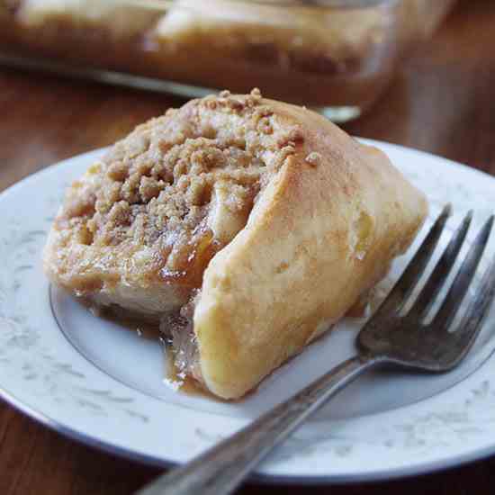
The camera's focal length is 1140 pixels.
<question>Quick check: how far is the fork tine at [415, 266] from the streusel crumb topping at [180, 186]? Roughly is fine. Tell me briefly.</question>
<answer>Roughly 6 centimetres.</answer>
